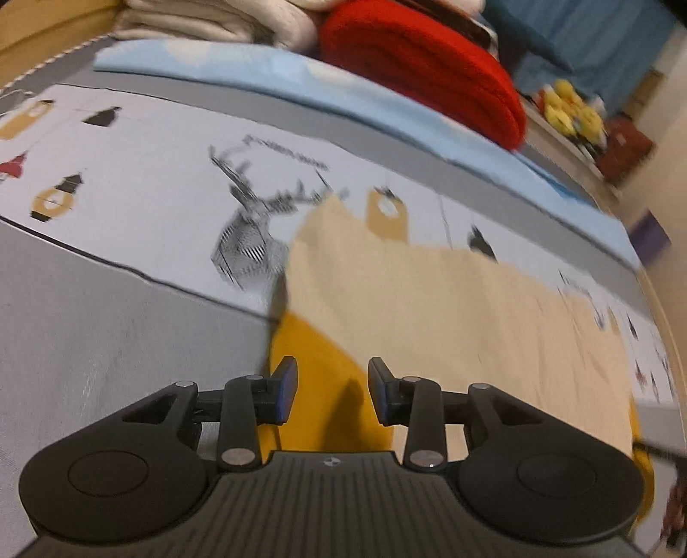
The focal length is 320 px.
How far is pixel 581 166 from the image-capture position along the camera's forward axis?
3.528 feet

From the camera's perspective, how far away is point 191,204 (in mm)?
303

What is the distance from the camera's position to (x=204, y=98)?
1.443 ft

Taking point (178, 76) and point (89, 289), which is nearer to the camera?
point (89, 289)

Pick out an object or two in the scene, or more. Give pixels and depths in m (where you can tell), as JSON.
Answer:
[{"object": "grey sheet", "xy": [106, 325], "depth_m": 0.205}, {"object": "large cream garment", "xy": [450, 309]}, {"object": "light blue cloth", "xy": [299, 82], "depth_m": 0.513}, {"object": "red blanket", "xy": [430, 63], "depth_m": 0.538}, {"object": "white printed cover", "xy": [163, 179], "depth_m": 0.310}]

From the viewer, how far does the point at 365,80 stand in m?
0.56

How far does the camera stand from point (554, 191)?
763 mm

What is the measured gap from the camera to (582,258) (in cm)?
62.5

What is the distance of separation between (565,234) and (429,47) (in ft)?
1.84

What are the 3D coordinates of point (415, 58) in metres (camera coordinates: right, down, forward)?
(0.167, -0.483, 0.533)

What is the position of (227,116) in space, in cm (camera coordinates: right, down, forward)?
(-17.0, -26.3, 42.4)

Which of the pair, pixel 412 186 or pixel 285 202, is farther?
pixel 412 186

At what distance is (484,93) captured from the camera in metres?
0.56

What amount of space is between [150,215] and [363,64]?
1.844 feet

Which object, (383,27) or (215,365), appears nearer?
(215,365)

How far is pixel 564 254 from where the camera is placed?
0.59 m

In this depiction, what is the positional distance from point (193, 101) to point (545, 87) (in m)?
1.56

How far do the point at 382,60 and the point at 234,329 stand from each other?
2.070 feet
